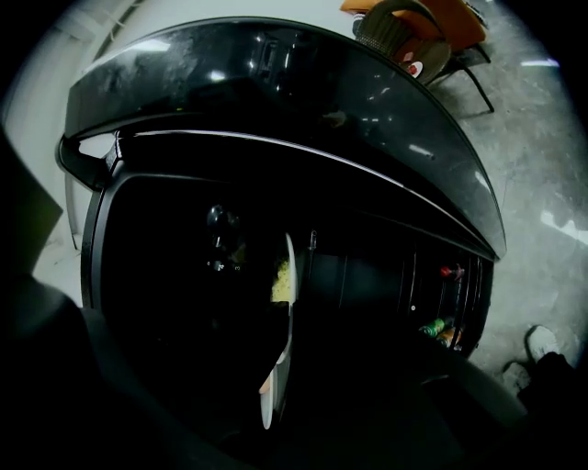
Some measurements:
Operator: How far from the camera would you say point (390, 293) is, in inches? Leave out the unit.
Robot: 16.1
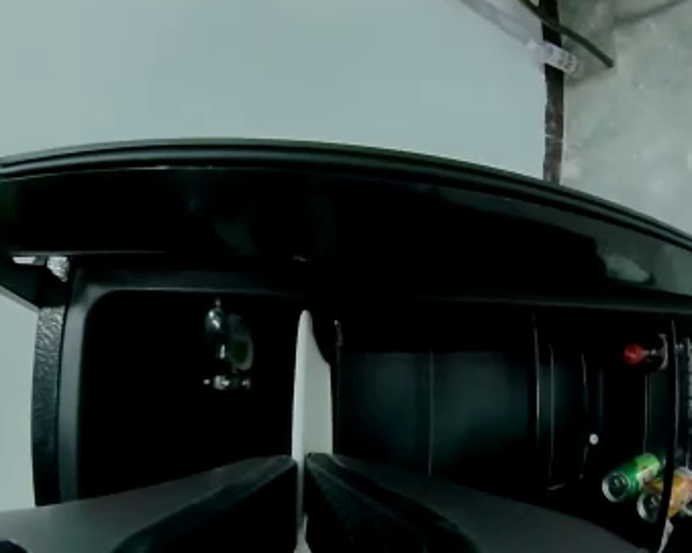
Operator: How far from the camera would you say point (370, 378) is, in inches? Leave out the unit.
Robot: 17.4
